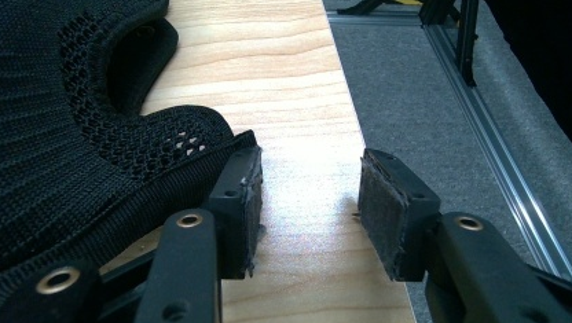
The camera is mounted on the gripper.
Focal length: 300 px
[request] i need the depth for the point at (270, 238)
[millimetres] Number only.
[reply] 111
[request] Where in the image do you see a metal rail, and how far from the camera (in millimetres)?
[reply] (506, 177), 789mm
